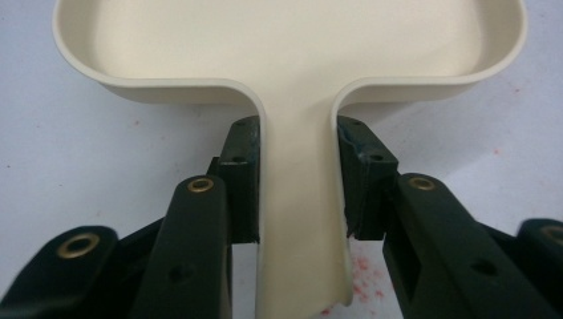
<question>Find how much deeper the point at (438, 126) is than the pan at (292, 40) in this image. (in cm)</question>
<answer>3 centimeters.</answer>
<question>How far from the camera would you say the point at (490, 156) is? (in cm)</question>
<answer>14 centimeters.</answer>
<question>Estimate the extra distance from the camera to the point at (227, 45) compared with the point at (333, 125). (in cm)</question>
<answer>2 centimeters.</answer>
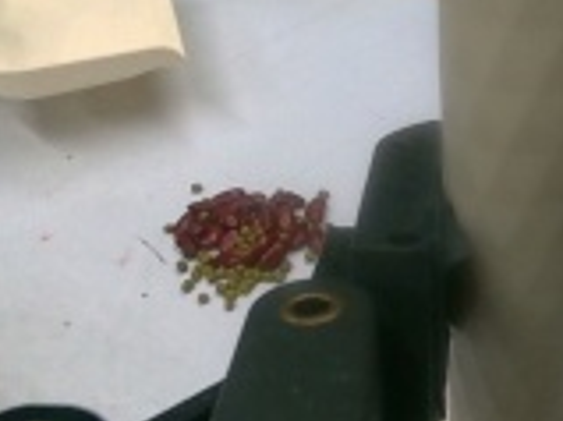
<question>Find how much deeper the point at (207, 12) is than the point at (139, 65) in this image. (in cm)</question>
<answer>12 centimeters.</answer>
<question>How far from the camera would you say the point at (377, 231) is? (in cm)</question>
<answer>8 centimeters.</answer>
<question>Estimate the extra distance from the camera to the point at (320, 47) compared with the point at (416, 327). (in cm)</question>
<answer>41 centimeters.</answer>
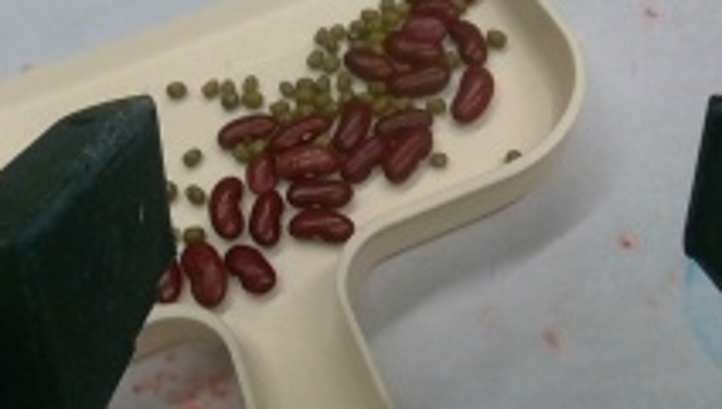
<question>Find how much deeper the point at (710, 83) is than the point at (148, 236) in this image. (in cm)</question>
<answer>9 centimeters.</answer>
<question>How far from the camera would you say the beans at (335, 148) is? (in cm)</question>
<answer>19 centimeters.</answer>
